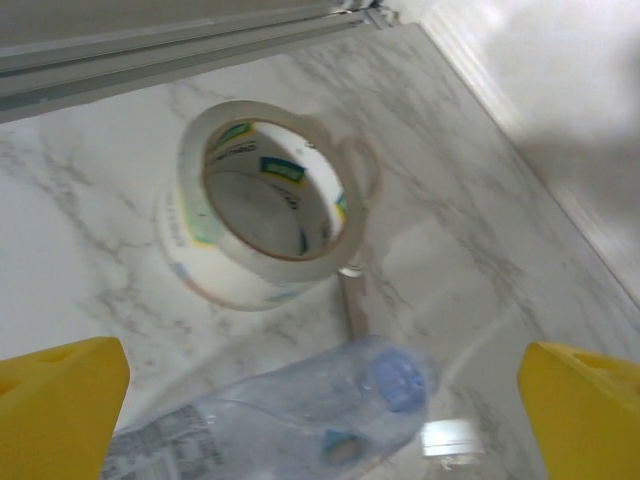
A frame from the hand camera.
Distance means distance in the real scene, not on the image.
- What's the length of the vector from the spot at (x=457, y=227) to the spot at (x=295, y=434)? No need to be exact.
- That's roughly 23 cm.
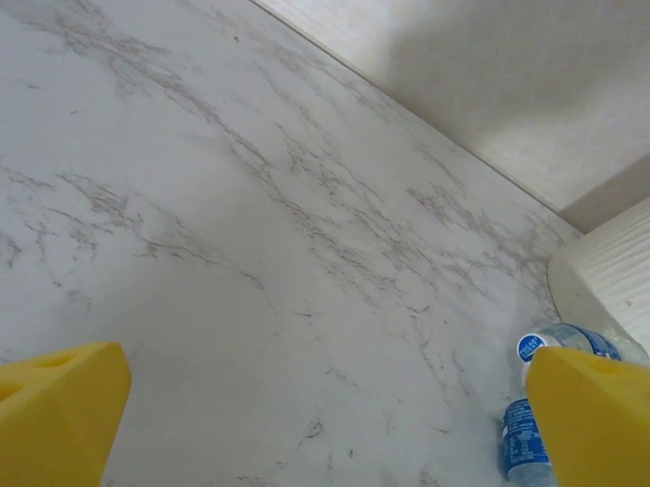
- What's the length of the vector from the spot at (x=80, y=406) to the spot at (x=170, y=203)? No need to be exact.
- That's roughly 19 cm.
